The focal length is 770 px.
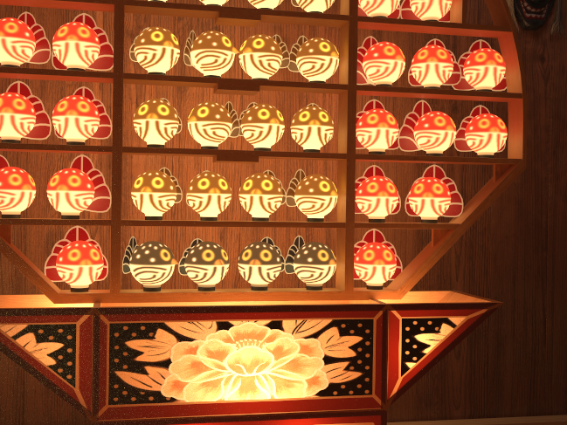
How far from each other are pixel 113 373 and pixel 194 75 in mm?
1272

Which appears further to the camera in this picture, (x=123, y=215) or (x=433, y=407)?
(x=433, y=407)

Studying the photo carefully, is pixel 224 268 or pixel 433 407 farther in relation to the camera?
pixel 433 407

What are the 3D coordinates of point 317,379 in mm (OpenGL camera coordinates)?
(102, -500, -2317)

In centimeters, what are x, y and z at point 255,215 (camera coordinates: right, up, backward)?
(-9, -1, -244)

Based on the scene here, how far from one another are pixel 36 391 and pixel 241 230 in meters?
0.97

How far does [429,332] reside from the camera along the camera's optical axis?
239 centimetres

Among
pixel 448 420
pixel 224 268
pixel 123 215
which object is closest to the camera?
pixel 224 268

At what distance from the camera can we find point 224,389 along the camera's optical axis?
7.40 ft

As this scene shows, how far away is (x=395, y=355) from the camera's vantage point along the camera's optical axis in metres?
2.37

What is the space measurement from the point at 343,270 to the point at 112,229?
29.0 inches

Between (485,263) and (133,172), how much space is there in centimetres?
150

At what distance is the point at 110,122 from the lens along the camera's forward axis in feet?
7.87

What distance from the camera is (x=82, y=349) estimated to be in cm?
217

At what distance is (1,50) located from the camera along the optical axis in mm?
2233

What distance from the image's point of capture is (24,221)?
2.25 m

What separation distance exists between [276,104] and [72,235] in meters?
1.03

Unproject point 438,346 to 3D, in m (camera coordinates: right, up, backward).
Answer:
(0.48, -0.42, -2.40)

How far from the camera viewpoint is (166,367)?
2.22 metres

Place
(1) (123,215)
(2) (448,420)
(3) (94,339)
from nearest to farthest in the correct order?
(3) (94,339)
(1) (123,215)
(2) (448,420)

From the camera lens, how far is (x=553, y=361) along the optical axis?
332 cm

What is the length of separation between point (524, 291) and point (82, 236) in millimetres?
1891

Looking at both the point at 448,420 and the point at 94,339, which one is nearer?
the point at 94,339
